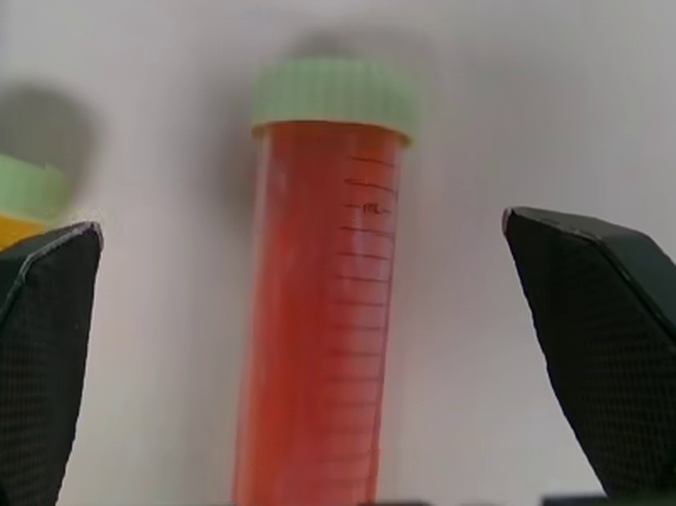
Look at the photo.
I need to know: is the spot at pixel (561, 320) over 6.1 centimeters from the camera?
yes

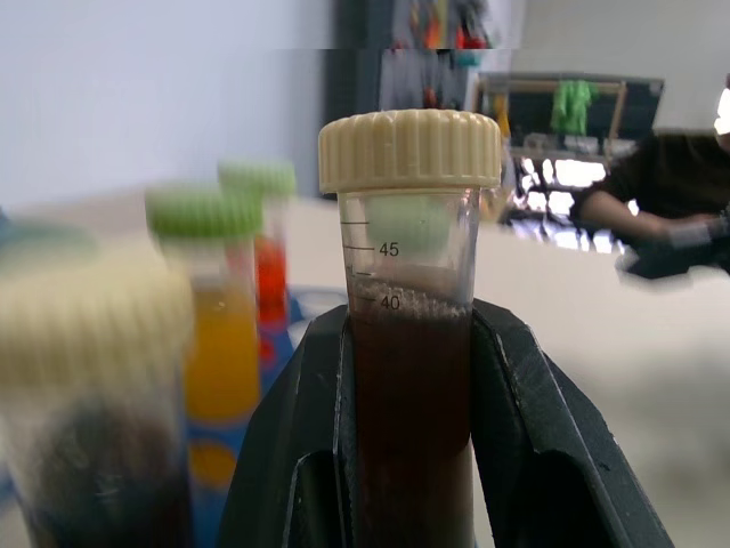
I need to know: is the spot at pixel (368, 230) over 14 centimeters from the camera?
no

